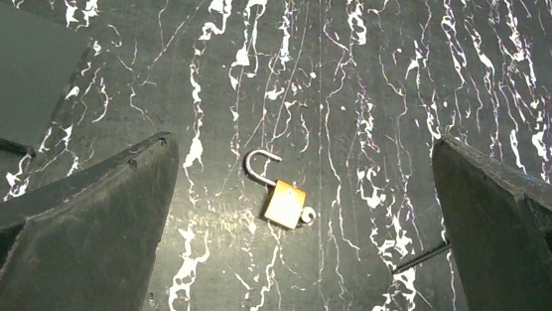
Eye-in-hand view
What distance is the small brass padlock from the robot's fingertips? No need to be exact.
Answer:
Right now, the small brass padlock is 26 cm from the gripper tips.
